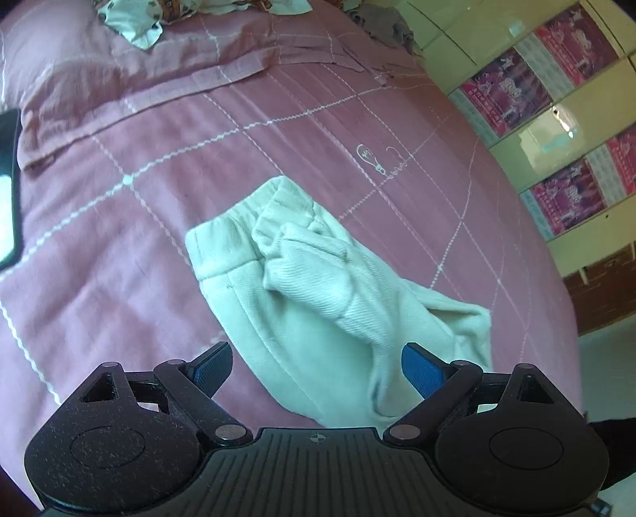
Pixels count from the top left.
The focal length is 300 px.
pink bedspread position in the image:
x=119, y=191
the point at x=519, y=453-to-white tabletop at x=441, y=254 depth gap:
No white tabletop in this image.
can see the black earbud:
No.
